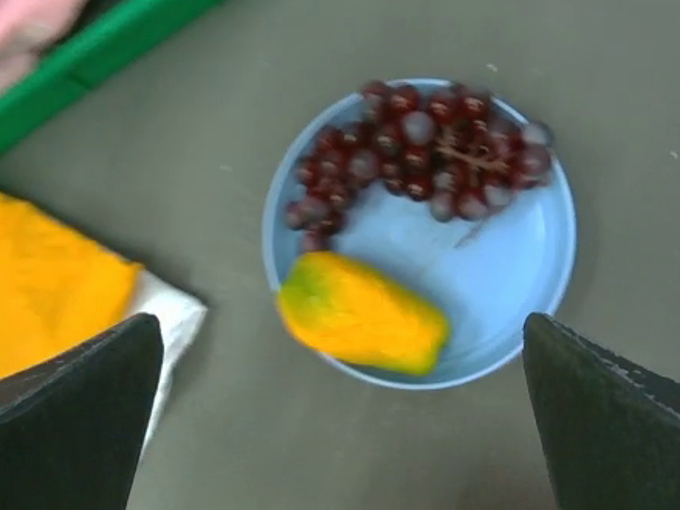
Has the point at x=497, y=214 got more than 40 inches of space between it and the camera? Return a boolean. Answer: False
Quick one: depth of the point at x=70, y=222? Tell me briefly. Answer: That's 19.5 inches.
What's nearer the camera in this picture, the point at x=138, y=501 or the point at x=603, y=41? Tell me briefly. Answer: The point at x=603, y=41, I think.
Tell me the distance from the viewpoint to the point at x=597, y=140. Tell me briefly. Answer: That's 15.3 inches.
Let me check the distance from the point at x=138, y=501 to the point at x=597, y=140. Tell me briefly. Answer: Somewhere around 16.4 inches.
